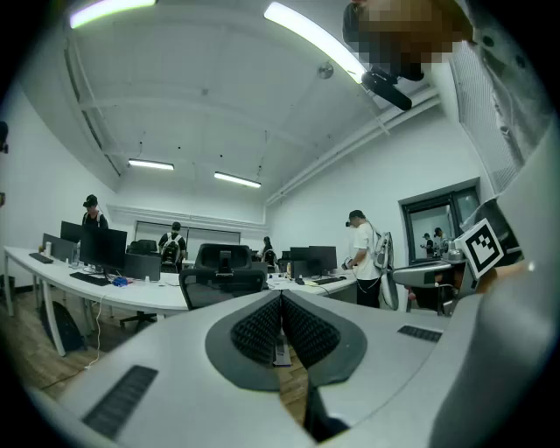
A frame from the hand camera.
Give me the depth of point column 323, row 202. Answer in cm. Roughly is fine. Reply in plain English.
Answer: 278 cm from the camera.
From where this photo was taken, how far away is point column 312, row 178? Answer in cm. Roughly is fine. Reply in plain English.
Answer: Approximately 315 cm.
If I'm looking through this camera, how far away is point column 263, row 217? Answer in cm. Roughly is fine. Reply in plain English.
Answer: I'd say 471 cm.
